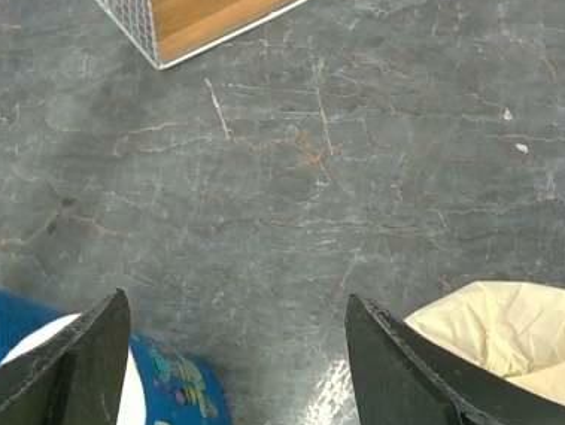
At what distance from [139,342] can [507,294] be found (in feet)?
0.619

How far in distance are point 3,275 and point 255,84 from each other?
0.273 metres

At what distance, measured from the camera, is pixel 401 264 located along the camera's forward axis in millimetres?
369

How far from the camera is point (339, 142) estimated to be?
421mm

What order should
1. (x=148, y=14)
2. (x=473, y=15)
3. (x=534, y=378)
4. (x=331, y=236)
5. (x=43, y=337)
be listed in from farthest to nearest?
(x=148, y=14)
(x=473, y=15)
(x=331, y=236)
(x=43, y=337)
(x=534, y=378)

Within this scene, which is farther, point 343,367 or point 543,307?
point 343,367

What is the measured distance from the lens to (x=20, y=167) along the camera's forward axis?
538 mm

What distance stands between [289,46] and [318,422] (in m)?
0.287

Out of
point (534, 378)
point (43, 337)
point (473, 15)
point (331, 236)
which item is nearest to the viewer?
point (534, 378)

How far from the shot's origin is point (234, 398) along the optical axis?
1.226ft

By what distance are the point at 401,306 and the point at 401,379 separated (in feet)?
0.866

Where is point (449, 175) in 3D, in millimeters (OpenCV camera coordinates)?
(106, -24, 381)

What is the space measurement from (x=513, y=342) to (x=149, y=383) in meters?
0.176

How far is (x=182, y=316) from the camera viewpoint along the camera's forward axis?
41.1cm

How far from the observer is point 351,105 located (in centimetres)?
42.9

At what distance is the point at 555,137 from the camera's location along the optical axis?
366 millimetres

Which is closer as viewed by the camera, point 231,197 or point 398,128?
point 398,128

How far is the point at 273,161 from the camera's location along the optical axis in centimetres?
43.5

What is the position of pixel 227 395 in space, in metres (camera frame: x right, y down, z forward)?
(-0.036, 0.120, 0.376)

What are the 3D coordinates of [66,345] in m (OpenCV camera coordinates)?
(-0.041, 0.025, 0.106)

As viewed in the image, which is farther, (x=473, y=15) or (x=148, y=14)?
(x=148, y=14)

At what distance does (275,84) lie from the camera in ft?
1.517

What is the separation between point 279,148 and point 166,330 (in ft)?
0.515
